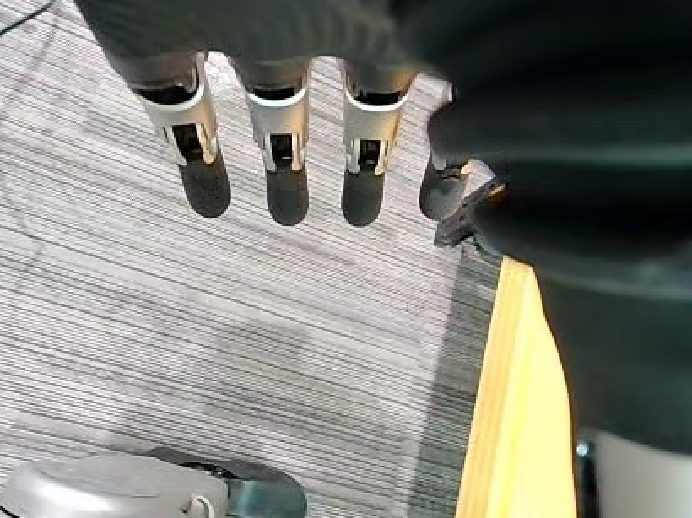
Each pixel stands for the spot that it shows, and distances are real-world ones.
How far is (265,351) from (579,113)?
0.562m

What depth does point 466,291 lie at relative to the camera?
700 mm

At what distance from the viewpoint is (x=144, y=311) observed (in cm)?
55.4

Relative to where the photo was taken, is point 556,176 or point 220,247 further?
point 220,247

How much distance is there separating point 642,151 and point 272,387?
1.852ft

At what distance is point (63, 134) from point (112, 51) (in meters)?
0.555

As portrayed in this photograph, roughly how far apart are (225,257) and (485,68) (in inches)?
22.27

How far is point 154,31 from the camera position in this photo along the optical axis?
0.090 meters

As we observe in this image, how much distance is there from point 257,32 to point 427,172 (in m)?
0.085

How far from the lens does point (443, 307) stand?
0.681 m

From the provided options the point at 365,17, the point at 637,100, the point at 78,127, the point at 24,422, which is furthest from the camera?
the point at 78,127

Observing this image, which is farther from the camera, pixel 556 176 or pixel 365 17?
pixel 365 17

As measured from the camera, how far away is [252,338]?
58.4 cm

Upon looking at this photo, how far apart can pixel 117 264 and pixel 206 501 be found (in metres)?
0.314

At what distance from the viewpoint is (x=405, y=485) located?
598 millimetres

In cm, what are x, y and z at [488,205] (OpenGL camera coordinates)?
(1.9, 0.7, -6.9)

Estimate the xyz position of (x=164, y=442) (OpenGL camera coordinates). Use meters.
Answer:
(-0.193, -0.195, -0.524)

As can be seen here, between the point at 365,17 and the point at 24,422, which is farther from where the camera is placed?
the point at 24,422

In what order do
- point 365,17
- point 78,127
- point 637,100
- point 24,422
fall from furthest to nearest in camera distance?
point 78,127
point 24,422
point 365,17
point 637,100

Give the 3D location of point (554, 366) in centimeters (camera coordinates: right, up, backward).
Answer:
(18.8, -9.8, -45.8)

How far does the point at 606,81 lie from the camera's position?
46 millimetres

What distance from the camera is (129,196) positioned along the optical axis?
0.582 m

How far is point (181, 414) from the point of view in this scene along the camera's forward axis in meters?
0.537
